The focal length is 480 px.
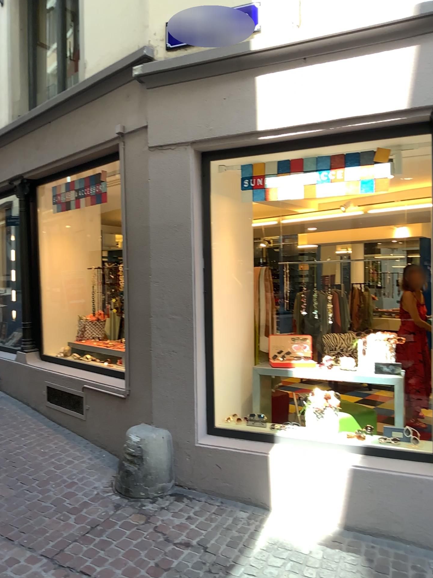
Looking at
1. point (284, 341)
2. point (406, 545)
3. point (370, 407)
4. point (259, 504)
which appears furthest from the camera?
point (284, 341)

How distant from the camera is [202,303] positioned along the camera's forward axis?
12.2 feet

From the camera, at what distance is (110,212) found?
493 centimetres

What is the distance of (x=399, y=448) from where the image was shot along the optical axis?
3.27 m

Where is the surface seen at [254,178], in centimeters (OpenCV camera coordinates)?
(29, -82, 360)

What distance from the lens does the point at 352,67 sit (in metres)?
3.15

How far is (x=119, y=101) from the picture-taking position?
159 inches

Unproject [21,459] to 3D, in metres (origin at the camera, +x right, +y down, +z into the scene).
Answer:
(-1.65, 1.44, 4.09)

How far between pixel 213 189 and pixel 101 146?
1230 mm

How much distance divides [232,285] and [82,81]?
88.6 inches

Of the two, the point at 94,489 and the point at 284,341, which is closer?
the point at 94,489

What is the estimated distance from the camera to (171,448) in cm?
376

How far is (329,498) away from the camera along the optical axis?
3.30m

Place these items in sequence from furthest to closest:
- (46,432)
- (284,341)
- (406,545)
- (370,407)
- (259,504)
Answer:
(46,432) > (284,341) > (370,407) > (259,504) > (406,545)

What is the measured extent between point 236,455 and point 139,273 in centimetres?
158

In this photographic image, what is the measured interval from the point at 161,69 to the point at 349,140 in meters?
1.49

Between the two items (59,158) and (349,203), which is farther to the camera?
(59,158)

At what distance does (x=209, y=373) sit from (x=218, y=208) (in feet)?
4.35

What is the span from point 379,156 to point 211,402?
2.25m

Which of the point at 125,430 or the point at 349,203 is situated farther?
the point at 125,430

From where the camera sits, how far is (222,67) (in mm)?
3478

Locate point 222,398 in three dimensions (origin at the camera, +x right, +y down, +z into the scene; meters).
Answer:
(0.06, 0.90, 4.00)

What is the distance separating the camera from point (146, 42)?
3815 mm
